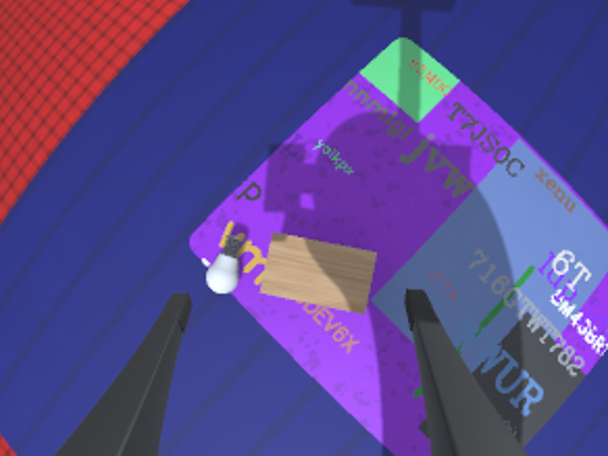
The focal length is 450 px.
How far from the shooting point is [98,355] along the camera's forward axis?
1.025ft

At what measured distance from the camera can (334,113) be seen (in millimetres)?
322

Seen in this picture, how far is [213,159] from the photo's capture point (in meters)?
0.33

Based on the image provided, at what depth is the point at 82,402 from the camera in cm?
30.8

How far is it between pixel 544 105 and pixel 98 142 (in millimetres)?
363

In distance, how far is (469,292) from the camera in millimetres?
293

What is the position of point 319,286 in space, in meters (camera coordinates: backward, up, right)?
(-0.268, -0.035, 0.009)

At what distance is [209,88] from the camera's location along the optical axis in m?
0.34

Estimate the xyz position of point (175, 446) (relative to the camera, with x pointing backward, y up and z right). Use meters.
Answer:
(-0.297, -0.164, -0.096)

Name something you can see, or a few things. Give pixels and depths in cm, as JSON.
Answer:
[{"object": "bulb", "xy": [225, 267], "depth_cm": 29.2}, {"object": "block", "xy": [319, 273], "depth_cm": 26.9}]

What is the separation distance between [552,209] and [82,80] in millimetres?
1203

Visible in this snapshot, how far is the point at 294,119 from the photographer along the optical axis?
1.063 feet

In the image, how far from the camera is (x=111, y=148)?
0.34 metres
